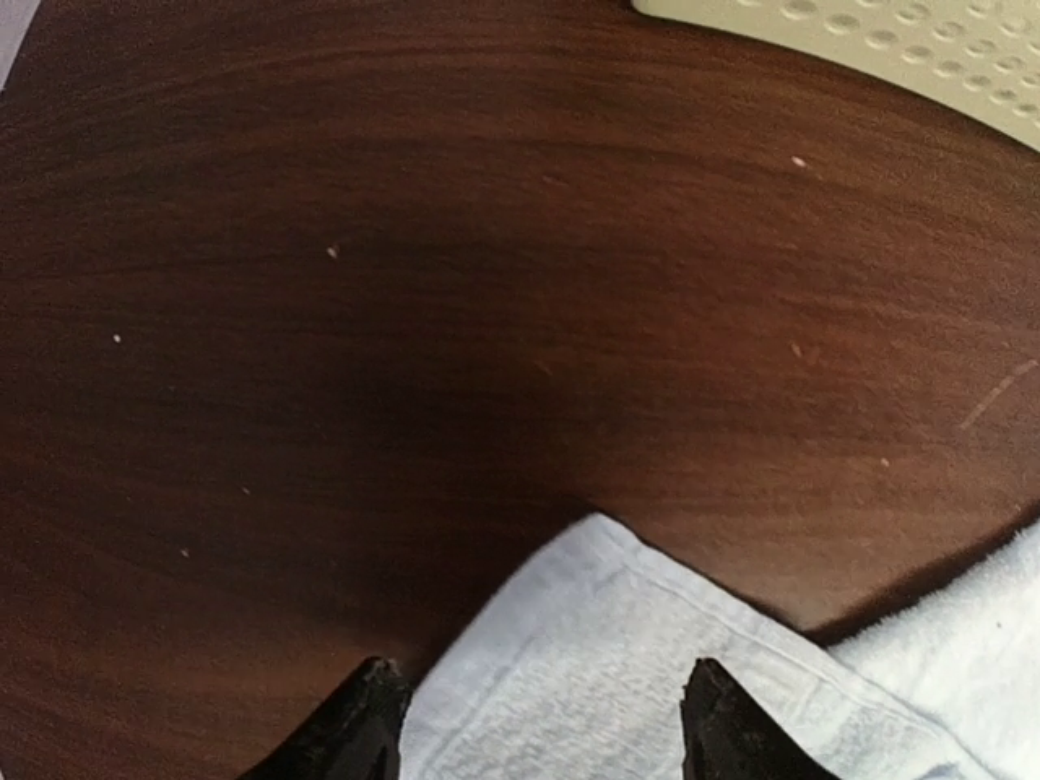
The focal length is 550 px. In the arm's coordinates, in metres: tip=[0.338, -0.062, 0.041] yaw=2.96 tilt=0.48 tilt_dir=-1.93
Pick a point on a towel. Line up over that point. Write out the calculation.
Towel: pixel (561, 683)
Spot straight below the gripper: (527, 632)
Gap right in the image ≈ 0.009 m
Gap up in the image ≈ -0.015 m
Image right, in the arm's axes = (cos(yaw), sin(yaw)) = (cos(2.96), sin(2.96)) = (-0.984, 0.181)
Image up, in the arm's axes = (-sin(yaw), cos(yaw)) = (-0.181, -0.984)
Move = gap right × image right + gap up × image up = 0.009 × (-0.984, 0.181) + (-0.015) × (-0.181, -0.984) = (-0.006, 0.016) m
Target = tip + move = (0.338, -0.062) + (-0.006, 0.016) = (0.332, -0.046) m
Distance to move = √((-0.006)² + 0.016²) = 0.017 m
Already lined up (within 0.02 m)? 0.017 < 0.02, so yes
